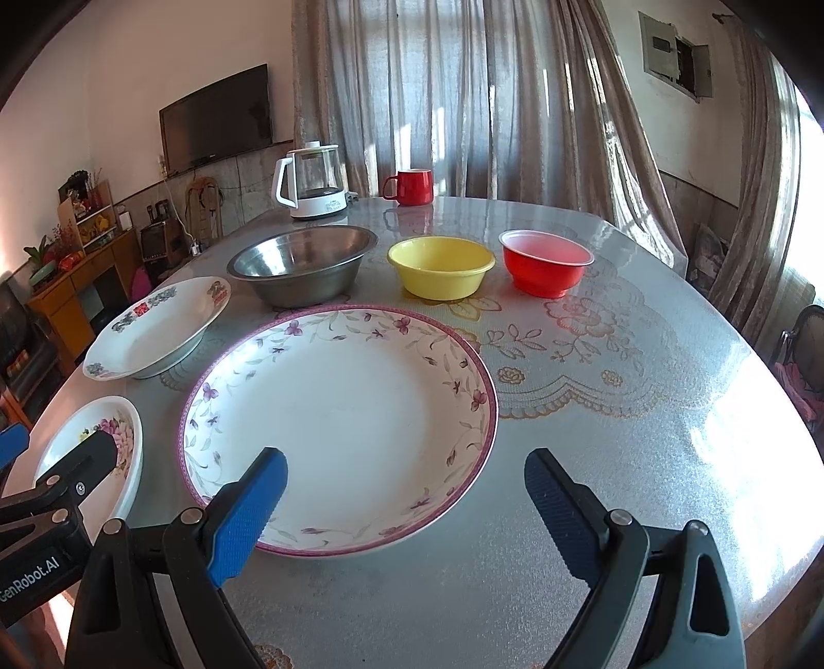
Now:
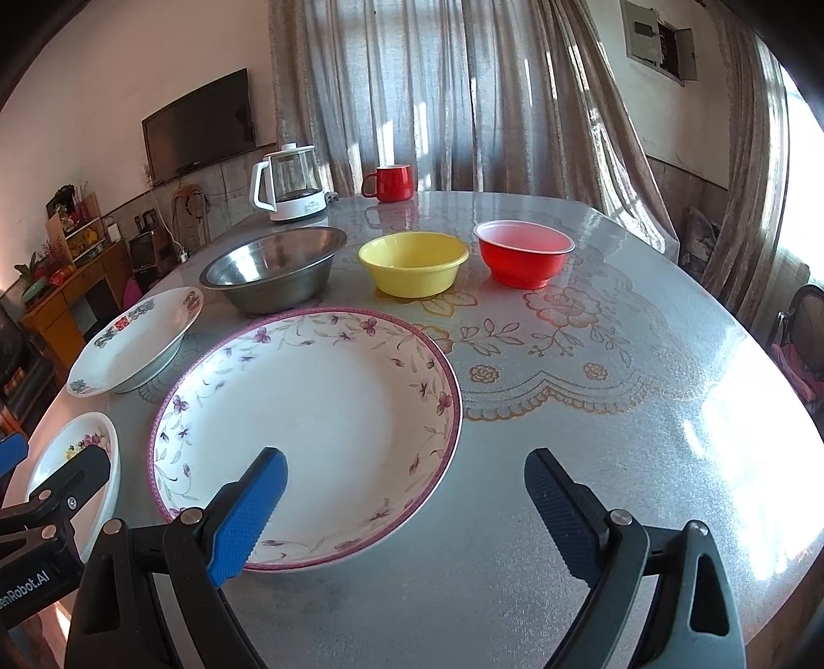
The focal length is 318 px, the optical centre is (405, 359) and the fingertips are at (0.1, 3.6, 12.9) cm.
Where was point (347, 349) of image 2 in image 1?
[380, 346]
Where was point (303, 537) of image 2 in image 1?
[343, 525]
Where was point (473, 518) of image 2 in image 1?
[505, 508]
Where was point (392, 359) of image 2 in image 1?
[425, 357]
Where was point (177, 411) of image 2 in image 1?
[207, 398]
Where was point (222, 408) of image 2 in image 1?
[253, 398]
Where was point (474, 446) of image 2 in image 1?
[505, 441]
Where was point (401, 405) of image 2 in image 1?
[435, 401]
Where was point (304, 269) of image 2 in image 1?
[336, 266]
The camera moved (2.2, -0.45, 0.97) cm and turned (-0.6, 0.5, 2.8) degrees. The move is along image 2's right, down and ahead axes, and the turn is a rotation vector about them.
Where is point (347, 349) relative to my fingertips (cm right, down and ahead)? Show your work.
In image 1: (380, 346)
Lens distortion: small
Without the rotation = (380, 346) rotated by (0.6, -0.5, -2.8) degrees = (377, 344)
Shift in x = 377 - 347 = 30 px
Pixels from centre = 377 - 405 = -28 px
Depth = (focal length · move right - pixels from centre · move ahead) / shift = (318 · 2.2 - (-28) · 0.97) / 30 = (699.6 - (-27.16)) / 30 = 726.76 / 30 = 24.2 cm
Right of the camera = (x - centre x) · depth / focal length = (347 - 405) · 24.2 / 318 = -4.4 cm
Down from the camera = (y - centre y) · depth / focal length = (349 - 359) · 24.2 / 318 = -0.8 cm
Offset = (right, down, depth) - fingertips = (-4.4, -0.8, 24.2) - (0.1, 3.6, 12.9) = (-4.5, -4.4, 11.3) cm
Between the fingers? no
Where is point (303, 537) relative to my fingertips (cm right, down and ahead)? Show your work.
In image 1: (343, 525)
Lens distortion: too large to triangulate
Depth by eye ≈ 13.5 cm
Right of the camera ≈ -5.1 cm
Down from the camera ≈ 8.9 cm
Offset = (right, down, depth) - fingertips = (-5.1, 8.9, 13.5) - (0.1, 3.6, 12.9) = (-5.2, 5.3, 0.6) cm
Between the fingers? no
